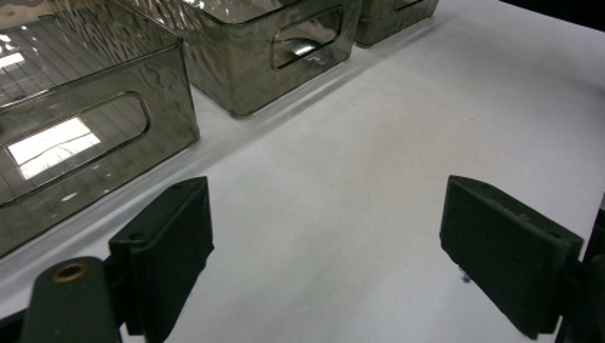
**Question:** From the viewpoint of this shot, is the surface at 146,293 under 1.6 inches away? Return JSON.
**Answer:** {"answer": false}

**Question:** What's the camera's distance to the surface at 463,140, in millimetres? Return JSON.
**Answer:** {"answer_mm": 254}

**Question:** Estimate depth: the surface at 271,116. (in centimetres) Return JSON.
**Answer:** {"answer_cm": 25.3}

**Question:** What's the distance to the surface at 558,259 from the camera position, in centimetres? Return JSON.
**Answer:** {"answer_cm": 6.2}

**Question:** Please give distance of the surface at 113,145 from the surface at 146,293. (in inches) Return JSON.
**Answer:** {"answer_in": 7.3}

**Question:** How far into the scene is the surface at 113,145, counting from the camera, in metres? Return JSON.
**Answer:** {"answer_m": 0.216}

